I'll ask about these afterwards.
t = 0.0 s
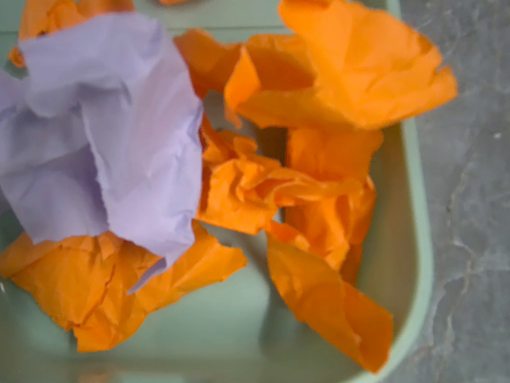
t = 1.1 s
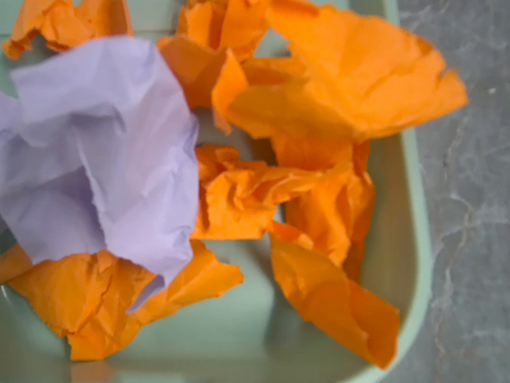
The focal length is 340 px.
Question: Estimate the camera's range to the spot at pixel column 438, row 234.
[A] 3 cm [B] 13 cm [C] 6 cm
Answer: B

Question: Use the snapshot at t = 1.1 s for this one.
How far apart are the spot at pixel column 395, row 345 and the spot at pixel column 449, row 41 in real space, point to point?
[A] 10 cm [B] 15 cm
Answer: A

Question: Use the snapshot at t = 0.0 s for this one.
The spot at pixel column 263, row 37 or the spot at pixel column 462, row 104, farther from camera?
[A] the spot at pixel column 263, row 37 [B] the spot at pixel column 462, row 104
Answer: B

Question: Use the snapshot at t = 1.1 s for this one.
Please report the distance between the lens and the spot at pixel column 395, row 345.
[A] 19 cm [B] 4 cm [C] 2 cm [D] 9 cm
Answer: D

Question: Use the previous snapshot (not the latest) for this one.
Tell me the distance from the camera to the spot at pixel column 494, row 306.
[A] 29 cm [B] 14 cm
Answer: B

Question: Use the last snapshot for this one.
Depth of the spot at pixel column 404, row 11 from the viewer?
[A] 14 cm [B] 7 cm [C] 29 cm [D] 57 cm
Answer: A

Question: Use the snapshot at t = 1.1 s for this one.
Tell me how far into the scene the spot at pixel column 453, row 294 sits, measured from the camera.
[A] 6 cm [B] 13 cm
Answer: B

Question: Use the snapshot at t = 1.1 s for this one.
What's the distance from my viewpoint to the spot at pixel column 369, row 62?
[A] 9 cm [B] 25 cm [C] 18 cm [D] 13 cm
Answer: A

